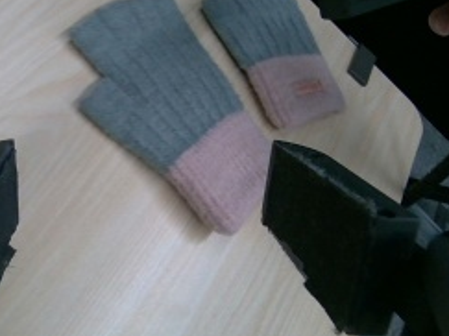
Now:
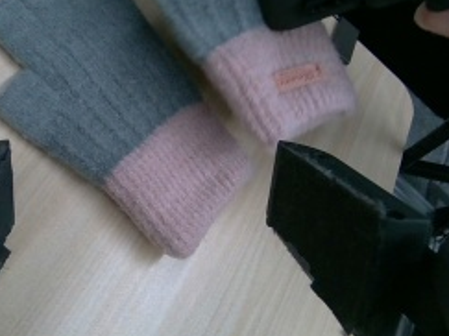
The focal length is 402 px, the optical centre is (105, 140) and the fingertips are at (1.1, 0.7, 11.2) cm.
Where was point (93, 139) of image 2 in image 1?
[159, 136]
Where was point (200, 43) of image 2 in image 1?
[245, 58]
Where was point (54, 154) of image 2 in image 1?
[129, 146]
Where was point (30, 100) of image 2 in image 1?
[110, 102]
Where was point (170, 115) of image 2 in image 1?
[219, 120]
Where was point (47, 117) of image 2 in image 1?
[123, 116]
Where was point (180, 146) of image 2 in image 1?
[227, 146]
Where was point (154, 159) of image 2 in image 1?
[207, 155]
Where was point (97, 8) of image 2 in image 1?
[160, 29]
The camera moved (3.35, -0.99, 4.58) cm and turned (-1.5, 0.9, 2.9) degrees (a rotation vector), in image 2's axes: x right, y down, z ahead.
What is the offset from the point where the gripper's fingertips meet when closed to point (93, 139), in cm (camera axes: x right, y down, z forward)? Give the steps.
Match in image 1: (159, 136)
Lens distortion: small
Corrected for the turn = (159, 136) rotated by (1.5, -0.9, -2.9) degrees = (152, 123)
Shift in x = 152 - 93 = 59 px
Pixels from centre = 152 - 105 = 47 px
Depth = (focal length × move right - pixels from centre × move ahead) / shift = (402 × 3.35 - 47 × 4.58) / 59 = (1346.7 - 215.26) / 59 = 1131.44 / 59 = 19.2 cm
Right of the camera = (x - centre x) × depth / focal length = (93 - 105) × 19.2 / 402 = -0.6 cm
Down from the camera = (y - centre y) × depth / focal length = (139 - 140) × 19.2 / 402 = 0.0 cm
Offset = (right, down, depth) - fingertips = (-0.6, 0.0, 19.2) - (1.1, 0.7, 11.2) = (-1.7, -0.7, 8.0) cm
Between the fingers? no
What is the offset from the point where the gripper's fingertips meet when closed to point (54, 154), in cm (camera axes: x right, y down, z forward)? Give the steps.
Match in image 1: (129, 146)
Lens distortion: small
Corrected for the turn = (129, 146) rotated by (1.5, -0.9, -2.9) degrees = (123, 134)
Shift in x = 123 - 54 = 69 px
Pixels from centre = 123 - 105 = 18 px
Depth = (focal length × move right - pixels from centre × move ahead) / shift = (402 × 3.35 - 18 × 4.58) / 69 = (1346.7 - 82.44) / 69 = 1264.26 / 69 = 18.3 cm
Right of the camera = (x - centre x) × depth / focal length = (54 - 105) × 18.3 / 402 = -2.3 cm
Down from the camera = (y - centre y) × depth / focal length = (154 - 140) × 18.3 / 402 = 0.6 cm
Offset = (right, down, depth) - fingertips = (-2.3, 0.6, 18.3) - (1.1, 0.7, 11.2) = (-3.4, -0.1, 7.1) cm
Between the fingers? no
